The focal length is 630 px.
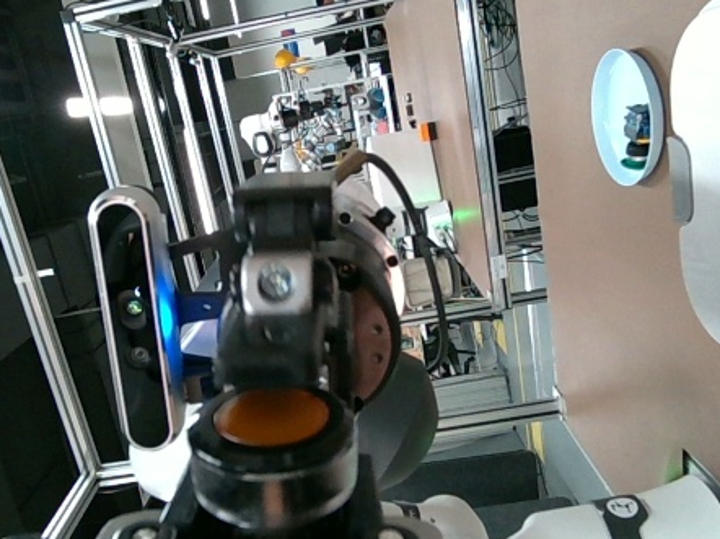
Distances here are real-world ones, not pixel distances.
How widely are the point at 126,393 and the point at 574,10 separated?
0.980 m

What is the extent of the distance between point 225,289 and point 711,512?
2.570 feet

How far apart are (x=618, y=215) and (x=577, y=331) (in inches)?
14.57

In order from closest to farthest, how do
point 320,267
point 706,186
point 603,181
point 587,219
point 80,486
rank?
point 320,267 → point 706,186 → point 603,181 → point 587,219 → point 80,486

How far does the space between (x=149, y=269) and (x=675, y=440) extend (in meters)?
0.894

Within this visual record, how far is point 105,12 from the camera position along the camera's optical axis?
6.396 ft

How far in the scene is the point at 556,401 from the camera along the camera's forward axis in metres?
1.539

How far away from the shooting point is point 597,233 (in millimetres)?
1088

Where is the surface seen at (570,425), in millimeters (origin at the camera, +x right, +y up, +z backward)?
(482, -358, -1469)

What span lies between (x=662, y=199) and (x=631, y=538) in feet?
1.410

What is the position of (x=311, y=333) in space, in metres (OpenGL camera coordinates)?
(-0.011, -0.015, -0.145)

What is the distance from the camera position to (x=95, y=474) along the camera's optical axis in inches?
60.00

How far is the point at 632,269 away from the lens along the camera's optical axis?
0.967 meters

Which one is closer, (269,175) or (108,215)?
(269,175)

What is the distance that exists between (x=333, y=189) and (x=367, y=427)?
1.034 feet

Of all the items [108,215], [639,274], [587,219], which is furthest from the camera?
[587,219]

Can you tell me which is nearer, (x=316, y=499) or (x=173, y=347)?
(x=316, y=499)

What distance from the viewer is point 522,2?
1.267 m

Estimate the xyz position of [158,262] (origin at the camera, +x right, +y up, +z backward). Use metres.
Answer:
(-0.084, 0.003, -0.260)

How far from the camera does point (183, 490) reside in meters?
0.135

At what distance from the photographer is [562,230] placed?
1.267 m

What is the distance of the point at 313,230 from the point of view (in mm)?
150

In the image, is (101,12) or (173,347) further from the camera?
(101,12)
